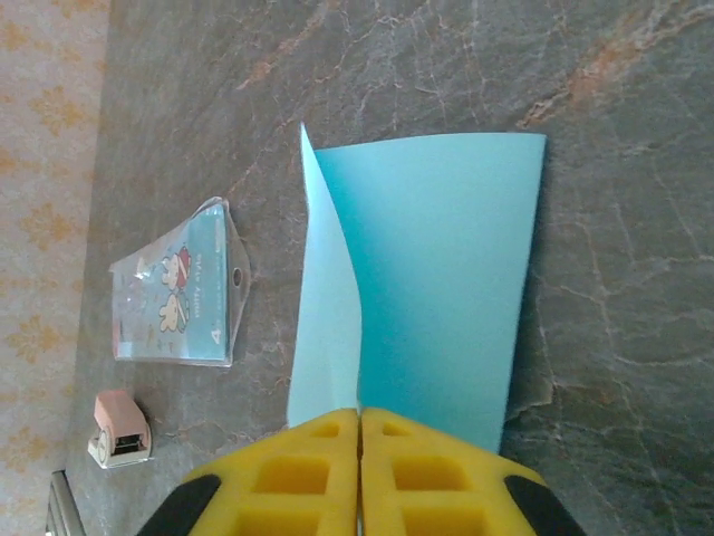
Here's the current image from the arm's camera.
In terms of distance to the camera, between point [98, 158] and point [502, 340] the larger belongs to point [98, 158].
Point [628, 415] and point [245, 267] differ in depth, and the closer of them is point [628, 415].
Relative to point [275, 360], point [80, 469] is further back by 26.5 centimeters.
The distance separating point [98, 158] and point [628, 415] is roughly 54.1 centimeters.
